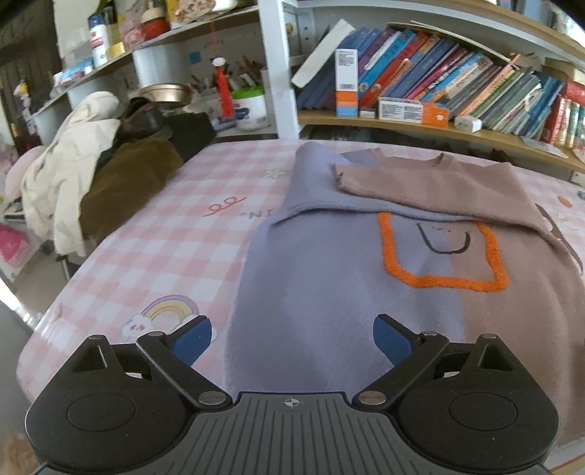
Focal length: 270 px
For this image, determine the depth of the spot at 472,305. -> approx. 19.6 centimetres
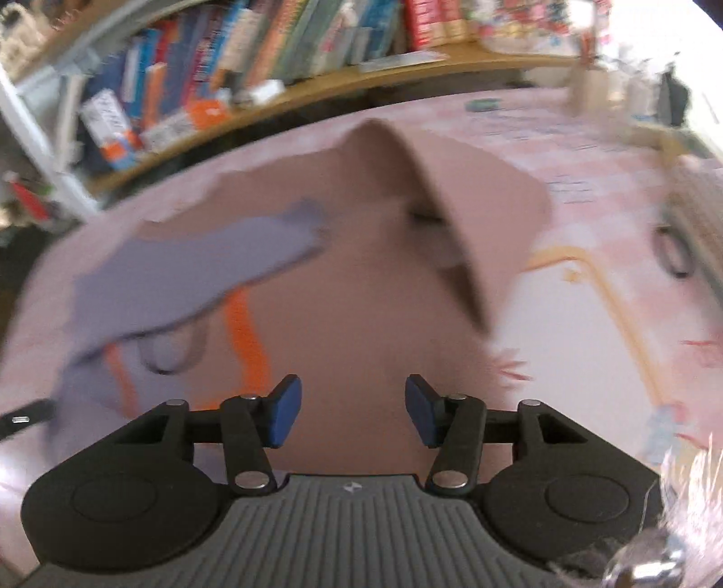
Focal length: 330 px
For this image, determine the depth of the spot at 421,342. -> approx. 19.5 centimetres
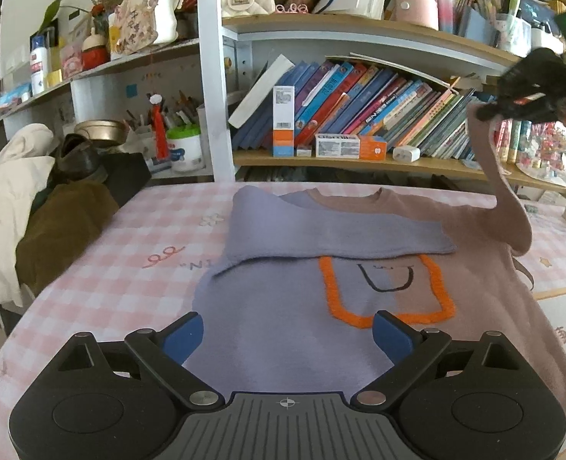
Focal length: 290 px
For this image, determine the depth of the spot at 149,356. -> approx. 7.3 centimetres
